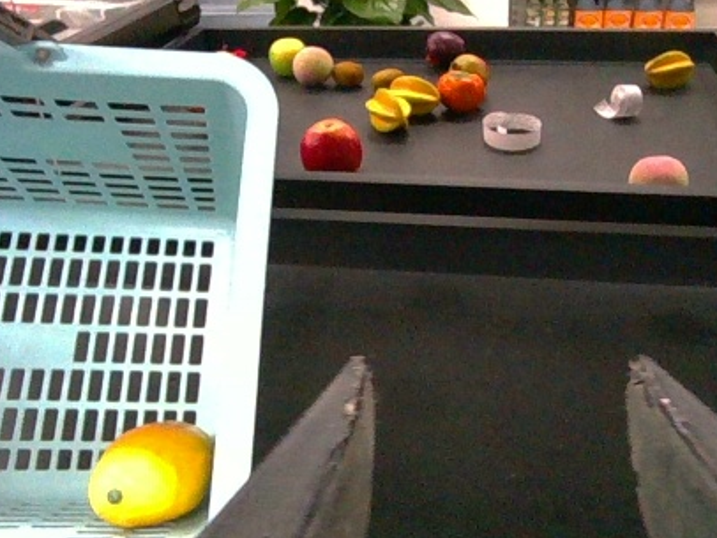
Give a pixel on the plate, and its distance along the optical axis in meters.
The camera can't see the plate from here.
How far away is the basket near (x=39, y=138) from the hand's fingertips? Tell me briefly.
Distance is 0.439 metres.
